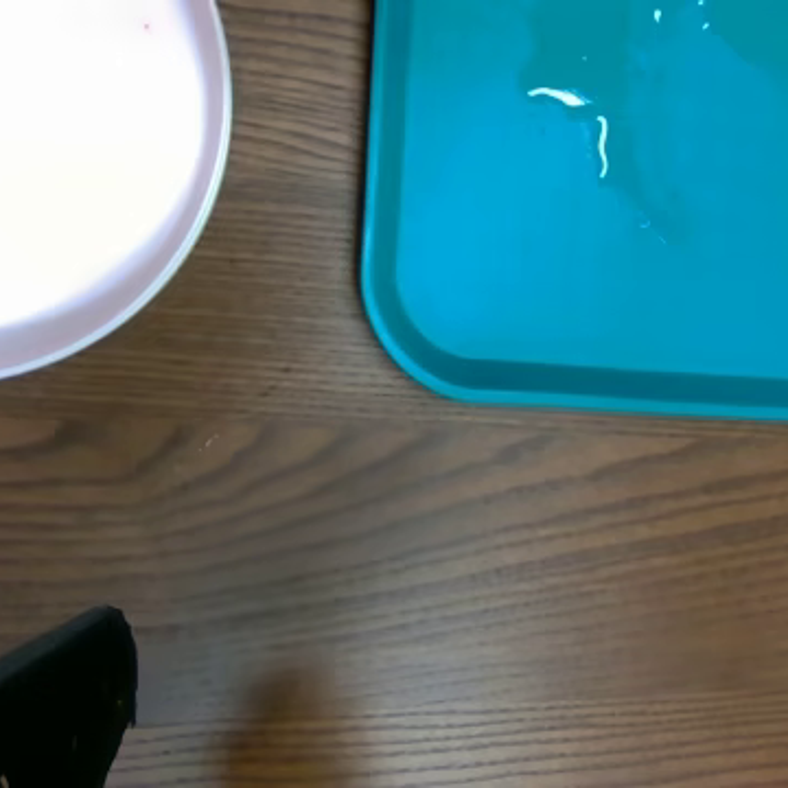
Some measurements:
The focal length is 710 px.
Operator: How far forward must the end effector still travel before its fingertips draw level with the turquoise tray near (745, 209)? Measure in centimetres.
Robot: 23.1 cm
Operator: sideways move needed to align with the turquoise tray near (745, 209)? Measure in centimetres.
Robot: 11.3 cm right
